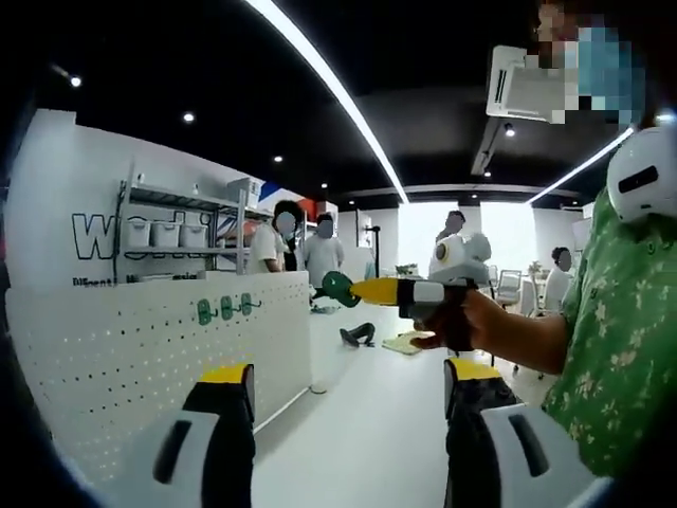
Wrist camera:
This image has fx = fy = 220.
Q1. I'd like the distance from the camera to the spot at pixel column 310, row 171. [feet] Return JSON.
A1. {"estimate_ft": 14.3}

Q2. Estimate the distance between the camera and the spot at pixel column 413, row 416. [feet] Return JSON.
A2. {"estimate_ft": 1.5}

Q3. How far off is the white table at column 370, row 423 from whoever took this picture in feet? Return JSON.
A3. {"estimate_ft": 1.5}

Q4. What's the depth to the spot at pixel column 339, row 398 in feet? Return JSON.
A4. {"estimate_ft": 1.9}

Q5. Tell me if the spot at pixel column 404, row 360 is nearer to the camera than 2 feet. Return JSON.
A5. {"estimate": false}

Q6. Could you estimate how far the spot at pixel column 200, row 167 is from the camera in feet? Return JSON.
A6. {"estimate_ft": 8.0}

